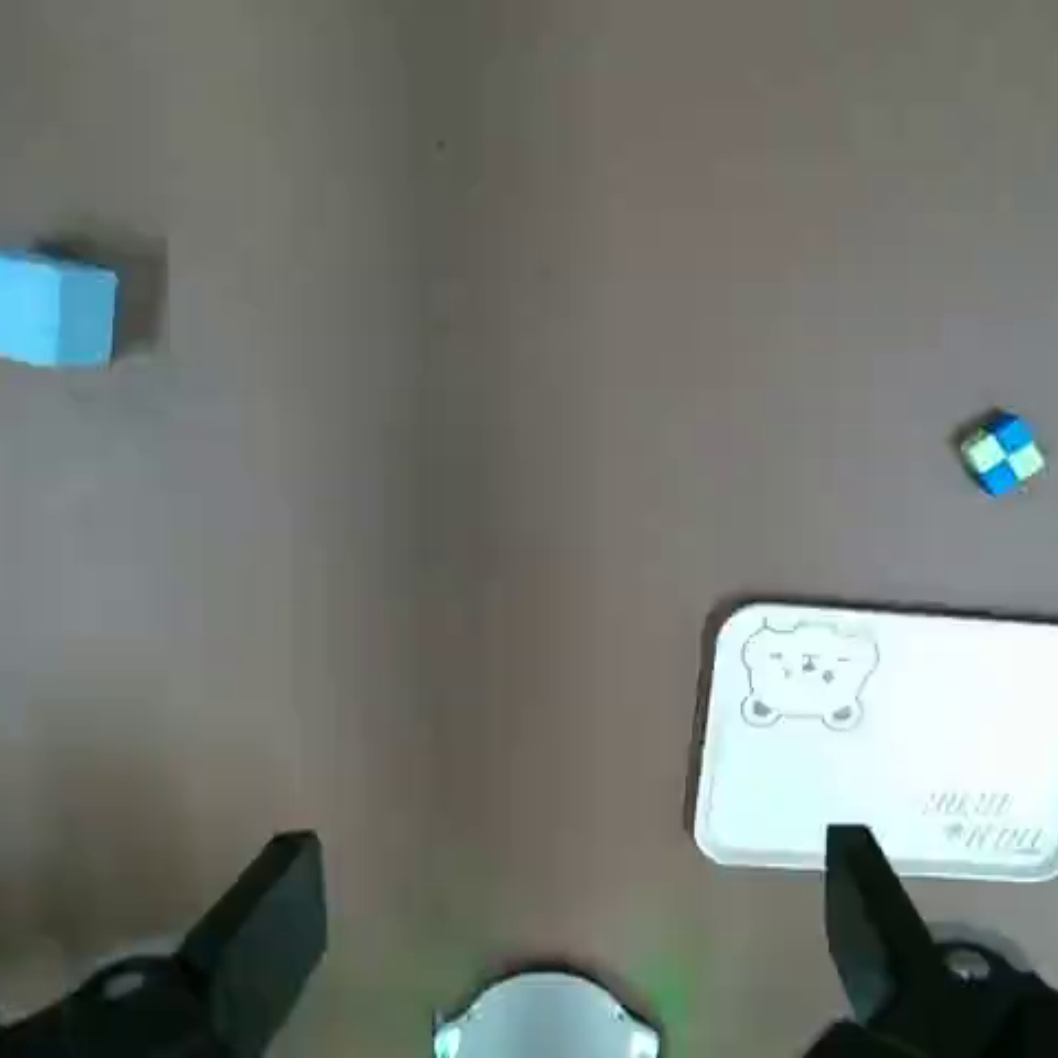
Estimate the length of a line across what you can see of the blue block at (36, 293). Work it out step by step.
Real size ≈ 6.4 cm
Endpoints: (29, 363), (40, 255)
Size in pixels = √((40 − 29)² + (363 − 255)²) = 109 px
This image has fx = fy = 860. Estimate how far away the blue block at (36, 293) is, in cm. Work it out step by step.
Distance = focal length × real size / size in pixels = 860 × 6.4 / 109 = 50.5 cm
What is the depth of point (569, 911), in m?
0.695
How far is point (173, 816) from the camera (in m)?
0.666
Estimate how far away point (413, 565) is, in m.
0.611
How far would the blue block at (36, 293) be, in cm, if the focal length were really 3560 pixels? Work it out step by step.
Distance = focal length × real size / size in pixels = 3560 × 6.4 / 109 = 209.0 cm
